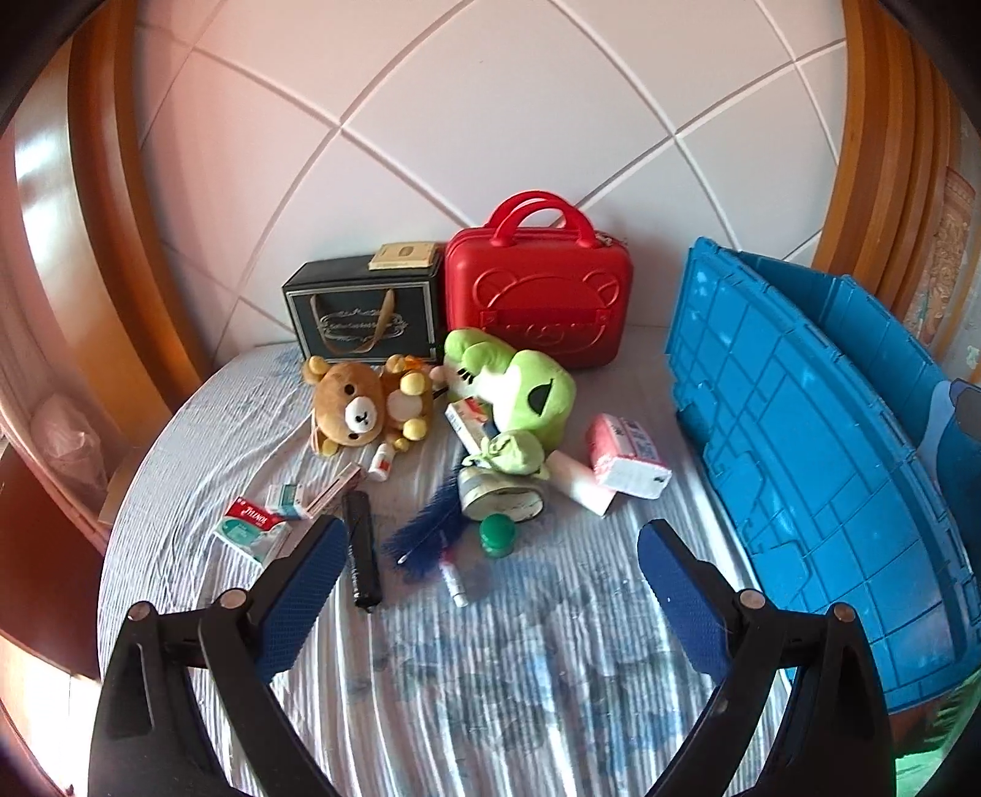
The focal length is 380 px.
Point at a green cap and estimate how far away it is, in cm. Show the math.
Pixel: (497, 534)
Opposite edges: (480, 538), (517, 532)
Size in the image = √((517 − 480)² + (538 − 532)²) = 37 px
Real size ≈ 4.2 cm
Distance from the camera = focal length × real size / size in the image = 380 × 4.2 / 37 = 43.1 cm
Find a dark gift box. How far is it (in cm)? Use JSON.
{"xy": [364, 315], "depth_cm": 60.1}
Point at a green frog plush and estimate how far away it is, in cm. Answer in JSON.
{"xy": [522, 386], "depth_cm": 45.8}
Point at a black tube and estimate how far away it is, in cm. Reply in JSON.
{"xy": [361, 555], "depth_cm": 40.0}
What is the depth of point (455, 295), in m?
0.55
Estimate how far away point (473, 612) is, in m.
0.38
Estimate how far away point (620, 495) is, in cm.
48.8
